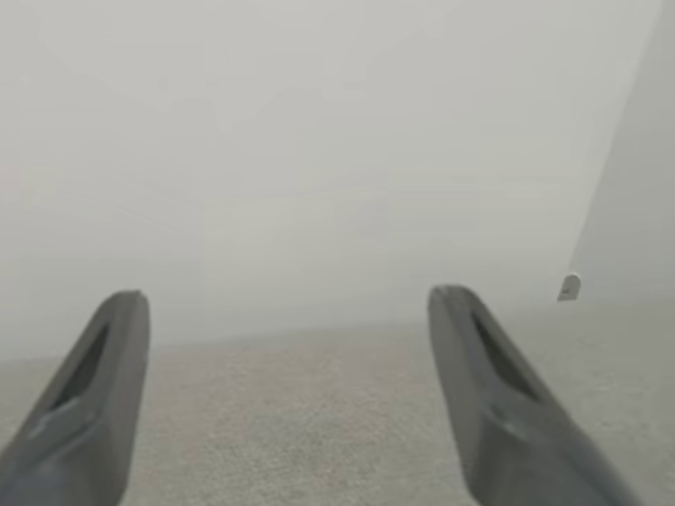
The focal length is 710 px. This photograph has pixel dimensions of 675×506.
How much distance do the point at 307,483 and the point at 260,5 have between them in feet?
1.028

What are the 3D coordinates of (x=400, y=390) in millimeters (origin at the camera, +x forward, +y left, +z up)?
(368, -32, -70)

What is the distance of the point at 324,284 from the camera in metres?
0.602

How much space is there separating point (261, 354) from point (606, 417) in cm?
18.0

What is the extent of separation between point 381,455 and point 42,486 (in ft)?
0.874

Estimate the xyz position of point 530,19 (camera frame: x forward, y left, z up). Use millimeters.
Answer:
(579, -159, 194)

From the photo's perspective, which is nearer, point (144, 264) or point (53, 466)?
point (53, 466)

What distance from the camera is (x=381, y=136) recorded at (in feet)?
1.849

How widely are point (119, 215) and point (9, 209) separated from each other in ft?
0.241

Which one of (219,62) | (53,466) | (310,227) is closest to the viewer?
(53,466)

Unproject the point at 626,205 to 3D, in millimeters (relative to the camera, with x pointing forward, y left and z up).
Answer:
(837, -335, 57)

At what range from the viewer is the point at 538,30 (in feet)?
1.933

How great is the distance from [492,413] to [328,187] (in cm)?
49.3

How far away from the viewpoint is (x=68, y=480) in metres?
0.073

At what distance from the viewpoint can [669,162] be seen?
0.842 m

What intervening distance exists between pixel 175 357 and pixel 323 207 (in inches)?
9.04

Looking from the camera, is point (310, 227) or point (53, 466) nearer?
point (53, 466)

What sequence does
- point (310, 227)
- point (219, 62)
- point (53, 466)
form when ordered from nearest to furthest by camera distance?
point (53, 466), point (219, 62), point (310, 227)

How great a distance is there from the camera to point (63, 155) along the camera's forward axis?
451mm

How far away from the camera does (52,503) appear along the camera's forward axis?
0.071 m

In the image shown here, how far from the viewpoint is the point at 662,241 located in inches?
35.52

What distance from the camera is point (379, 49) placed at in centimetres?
52.5
